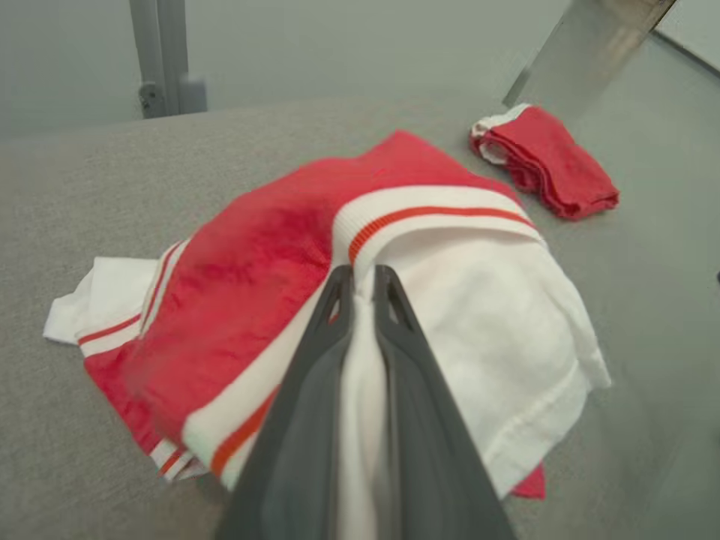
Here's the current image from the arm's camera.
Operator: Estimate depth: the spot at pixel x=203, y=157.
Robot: 30.3 centimeters
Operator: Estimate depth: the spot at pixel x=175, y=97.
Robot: 58.7 centimeters
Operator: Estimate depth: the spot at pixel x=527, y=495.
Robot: 20.3 centimeters
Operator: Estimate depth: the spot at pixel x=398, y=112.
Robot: 44.4 centimeters
